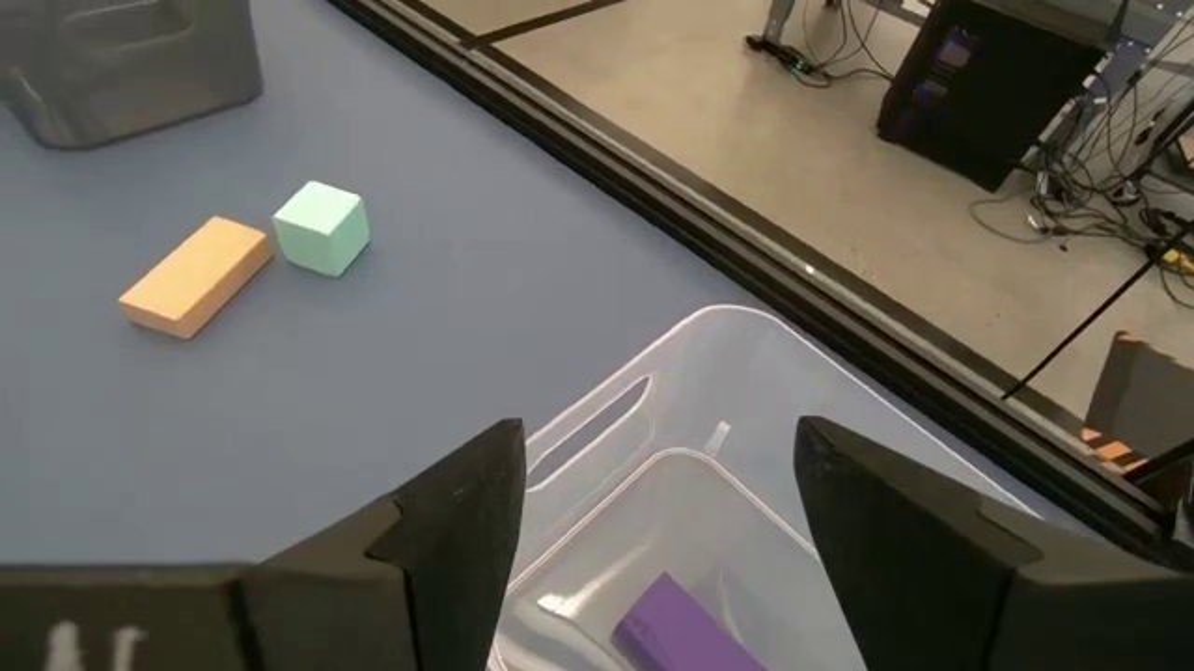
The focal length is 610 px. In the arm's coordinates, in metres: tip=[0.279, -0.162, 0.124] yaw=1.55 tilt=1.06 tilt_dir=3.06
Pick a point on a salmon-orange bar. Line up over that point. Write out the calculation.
Salmon-orange bar: at (183, 289)
Where the gripper would land: (583, 637)
Error right in the picture ≈ -0.178 m
Error up in the picture ≈ 0.126 m
Picture right, in the arm's axes = (cos(yaw), sin(yaw)) = (cos(1.55), sin(1.55)) = (0.021, 1.000)
Picture up, in the arm's axes = (-sin(yaw), cos(yaw)) = (-1.000, 0.021)
Move = error right · picture right + error up · picture up = -0.178 · (0.021, 1.000) + 0.126 · (-1.000, 0.021) = (-0.130, -0.175) m
New position = tip + move = (0.279, -0.162) + (-0.130, -0.175) = (0.149, -0.337) m
Length of the move = √((-0.130)² + (-0.175)²) = 0.218 m
Already lined up (within 0.02 m)? 0.218 ≥ 0.02, so no
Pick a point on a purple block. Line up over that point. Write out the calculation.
Purple block: at (668, 636)
Where the gripper would land: (583, 637)
Error right in the picture ≈ 0.027 m
Error up in the picture ≈ -0.002 m
Picture right, in the arm's axes = (cos(yaw), sin(yaw)) = (cos(1.55), sin(1.55)) = (0.021, 1.000)
Picture up, in the arm's axes = (-sin(yaw), cos(yaw)) = (-1.000, 0.021)
Move = error right · picture right + error up · picture up = 0.027 · (0.021, 1.000) + (-0.002) · (-1.000, 0.021) = (0.003, 0.027) m
New position = tip + move = (0.279, -0.162) + (0.003, 0.027) = (0.282, -0.135) m
Length of the move = √(0.003² + 0.027²) = 0.027 m
Already lined up (within 0.02 m)? 0.027 ≥ 0.02, so no
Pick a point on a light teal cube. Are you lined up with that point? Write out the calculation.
Light teal cube: at (321, 224)
Where the gripper would land: (583, 637)
Error right in the picture ≈ -0.129 m
Error up in the picture ≈ 0.165 m
Picture right, in the arm's axes = (cos(yaw), sin(yaw)) = (cos(1.55), sin(1.55)) = (0.021, 1.000)
Picture up, in the arm's axes = (-sin(yaw), cos(yaw)) = (-1.000, 0.021)
Move = error right · picture right + error up · picture up = -0.129 · (0.021, 1.000) + 0.165 · (-1.000, 0.021) = (-0.168, -0.126) m
New position = tip + move = (0.279, -0.162) + (-0.168, -0.126) = (0.111, -0.288) m
Length of the move = √((-0.168)² + (-0.126)²) = 0.210 m
Lined up (within 0.02 m)? 0.210 ≥ 0.02, so no
